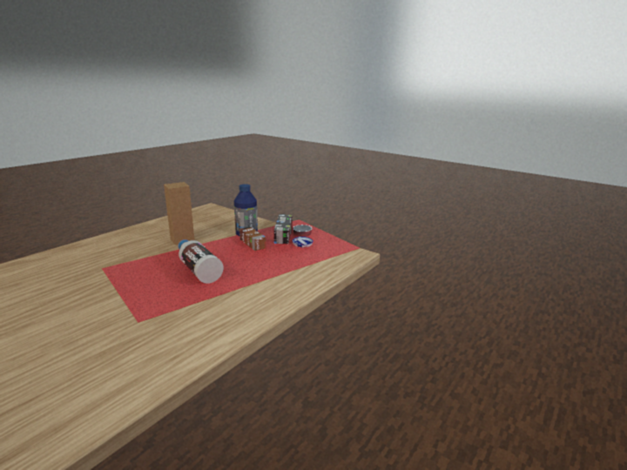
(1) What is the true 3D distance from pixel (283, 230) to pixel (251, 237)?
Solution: approximately 9 centimeters
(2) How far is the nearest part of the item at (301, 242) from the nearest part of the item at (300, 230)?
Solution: approximately 2 centimeters
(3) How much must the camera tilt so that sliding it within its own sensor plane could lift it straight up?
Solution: approximately 22 deg
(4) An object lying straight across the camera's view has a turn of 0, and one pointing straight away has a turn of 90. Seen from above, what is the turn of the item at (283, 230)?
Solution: approximately 88 deg
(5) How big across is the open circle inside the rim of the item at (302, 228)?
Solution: approximately 5 centimeters
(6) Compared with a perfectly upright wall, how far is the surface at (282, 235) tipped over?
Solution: approximately 0 deg
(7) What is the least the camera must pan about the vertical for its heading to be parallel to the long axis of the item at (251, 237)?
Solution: approximately 36 deg
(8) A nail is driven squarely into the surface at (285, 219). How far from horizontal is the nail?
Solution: approximately 89 deg
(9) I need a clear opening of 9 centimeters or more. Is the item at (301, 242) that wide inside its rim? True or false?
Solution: false
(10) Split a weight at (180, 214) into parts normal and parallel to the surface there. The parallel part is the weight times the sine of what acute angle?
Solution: approximately 90 deg
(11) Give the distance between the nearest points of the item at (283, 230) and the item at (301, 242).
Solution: approximately 1 centimeter
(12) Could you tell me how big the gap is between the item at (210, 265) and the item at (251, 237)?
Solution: approximately 13 centimeters
